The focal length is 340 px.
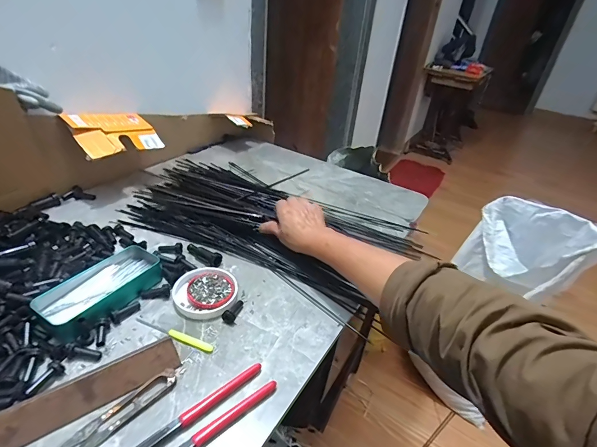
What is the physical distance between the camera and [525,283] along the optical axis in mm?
1025

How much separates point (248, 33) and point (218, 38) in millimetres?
118

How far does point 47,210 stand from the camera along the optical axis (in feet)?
2.117

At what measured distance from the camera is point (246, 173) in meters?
0.852

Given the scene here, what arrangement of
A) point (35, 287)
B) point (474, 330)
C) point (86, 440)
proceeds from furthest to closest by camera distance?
1. point (35, 287)
2. point (86, 440)
3. point (474, 330)

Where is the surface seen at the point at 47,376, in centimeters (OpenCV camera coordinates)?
(-28.1, 17.1, 37.8)

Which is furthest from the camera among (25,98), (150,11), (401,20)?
(401,20)

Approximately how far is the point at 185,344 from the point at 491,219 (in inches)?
39.95

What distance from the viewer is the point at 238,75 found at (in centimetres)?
102.8

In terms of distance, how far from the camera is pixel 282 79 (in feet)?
6.595

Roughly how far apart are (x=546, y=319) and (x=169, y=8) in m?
1.008

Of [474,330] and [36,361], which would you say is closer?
[474,330]

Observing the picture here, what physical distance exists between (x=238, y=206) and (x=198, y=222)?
0.083 meters

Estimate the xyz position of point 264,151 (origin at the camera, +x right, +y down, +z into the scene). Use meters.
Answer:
(-0.102, -0.213, 1.000)

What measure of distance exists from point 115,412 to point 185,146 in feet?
2.373

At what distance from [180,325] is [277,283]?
15.5 cm

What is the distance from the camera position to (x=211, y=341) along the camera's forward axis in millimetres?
436

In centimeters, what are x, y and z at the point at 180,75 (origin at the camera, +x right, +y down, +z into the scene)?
(-34.3, -43.1, 97.8)

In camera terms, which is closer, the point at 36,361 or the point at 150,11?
the point at 36,361

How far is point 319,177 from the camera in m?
0.882

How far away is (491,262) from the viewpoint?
1.064 meters

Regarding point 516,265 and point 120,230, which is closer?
point 120,230

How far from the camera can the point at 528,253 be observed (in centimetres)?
110.9
